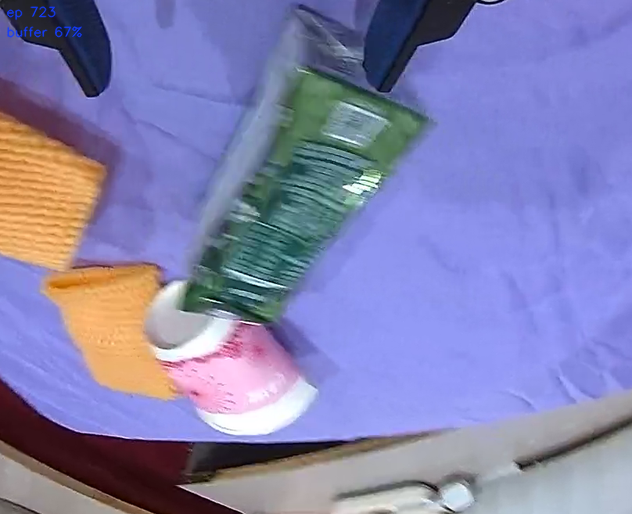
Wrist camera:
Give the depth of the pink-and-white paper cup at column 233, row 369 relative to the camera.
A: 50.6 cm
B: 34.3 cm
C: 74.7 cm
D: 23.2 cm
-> D
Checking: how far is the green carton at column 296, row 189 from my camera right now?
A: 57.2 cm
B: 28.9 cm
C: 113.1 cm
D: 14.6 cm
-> D
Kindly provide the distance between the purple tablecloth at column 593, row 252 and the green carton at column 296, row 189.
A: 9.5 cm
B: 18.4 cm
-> B
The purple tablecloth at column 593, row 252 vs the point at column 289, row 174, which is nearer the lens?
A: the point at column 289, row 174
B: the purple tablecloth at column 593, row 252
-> A
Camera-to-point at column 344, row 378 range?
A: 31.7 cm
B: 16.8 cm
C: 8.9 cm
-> A
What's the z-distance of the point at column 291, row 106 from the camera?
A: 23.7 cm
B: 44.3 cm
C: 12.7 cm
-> C
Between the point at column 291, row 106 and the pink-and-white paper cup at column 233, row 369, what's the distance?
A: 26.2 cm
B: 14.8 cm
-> B
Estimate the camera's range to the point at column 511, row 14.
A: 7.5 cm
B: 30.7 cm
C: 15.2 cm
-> C
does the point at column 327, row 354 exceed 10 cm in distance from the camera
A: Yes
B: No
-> A
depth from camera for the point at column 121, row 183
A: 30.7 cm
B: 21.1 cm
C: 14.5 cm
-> B
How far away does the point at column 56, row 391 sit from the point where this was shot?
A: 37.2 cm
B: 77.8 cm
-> A
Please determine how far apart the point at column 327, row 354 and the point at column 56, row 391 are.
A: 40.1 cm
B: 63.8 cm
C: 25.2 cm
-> C
